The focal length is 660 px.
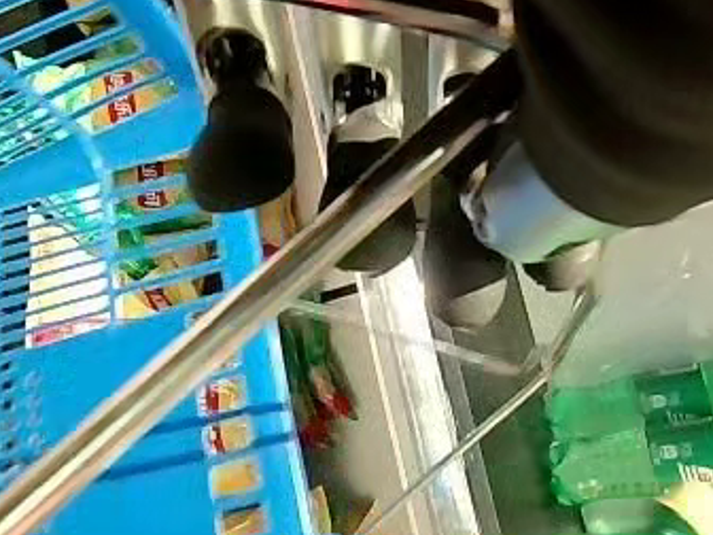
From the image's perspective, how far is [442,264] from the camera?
0.397ft

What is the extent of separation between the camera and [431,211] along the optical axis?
0.120 m

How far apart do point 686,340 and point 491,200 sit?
59.4 cm

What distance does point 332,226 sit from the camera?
0.271 feet

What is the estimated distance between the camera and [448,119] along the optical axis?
87 millimetres

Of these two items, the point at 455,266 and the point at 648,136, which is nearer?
the point at 648,136

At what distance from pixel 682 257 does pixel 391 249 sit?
574 millimetres

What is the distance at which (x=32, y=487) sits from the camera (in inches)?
2.98

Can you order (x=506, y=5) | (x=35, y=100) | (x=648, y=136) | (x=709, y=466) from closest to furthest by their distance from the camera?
(x=648, y=136) → (x=506, y=5) → (x=35, y=100) → (x=709, y=466)

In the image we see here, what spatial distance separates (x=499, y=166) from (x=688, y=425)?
1.759 feet

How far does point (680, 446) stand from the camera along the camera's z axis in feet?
1.748

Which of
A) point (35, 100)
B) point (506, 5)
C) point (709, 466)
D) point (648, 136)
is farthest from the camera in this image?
point (709, 466)

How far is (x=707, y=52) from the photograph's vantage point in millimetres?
56

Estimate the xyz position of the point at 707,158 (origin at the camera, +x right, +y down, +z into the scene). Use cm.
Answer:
(3.6, -1.1, 6.7)

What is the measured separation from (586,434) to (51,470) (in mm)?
585

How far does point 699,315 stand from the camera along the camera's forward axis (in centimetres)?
60.7

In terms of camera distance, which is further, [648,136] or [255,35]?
[255,35]

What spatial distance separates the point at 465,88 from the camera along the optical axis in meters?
0.087

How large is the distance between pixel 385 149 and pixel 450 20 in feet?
0.111

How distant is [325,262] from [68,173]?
0.294 meters

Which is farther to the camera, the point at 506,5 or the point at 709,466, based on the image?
the point at 709,466

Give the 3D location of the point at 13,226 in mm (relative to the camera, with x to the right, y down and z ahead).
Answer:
(-168, -20, 329)

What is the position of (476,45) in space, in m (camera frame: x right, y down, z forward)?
(0.019, -0.036, 0.107)
